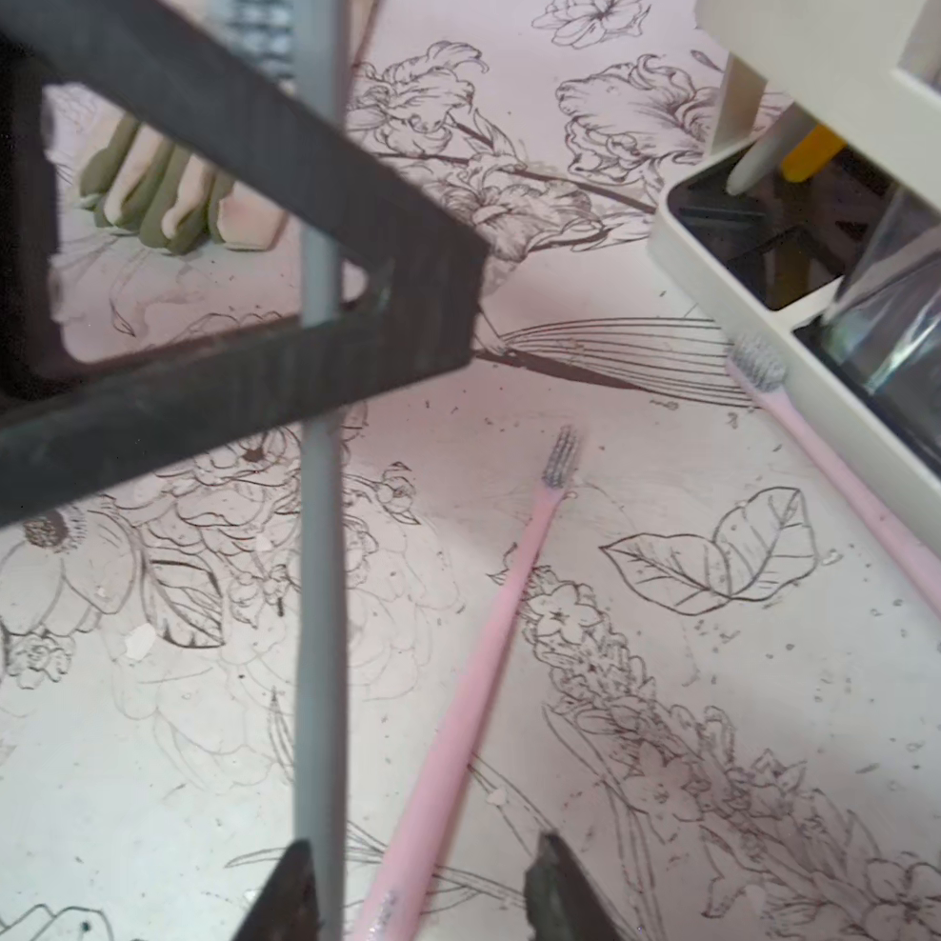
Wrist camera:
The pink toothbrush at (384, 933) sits ninety-three millimetres from the gripper's fingertips.
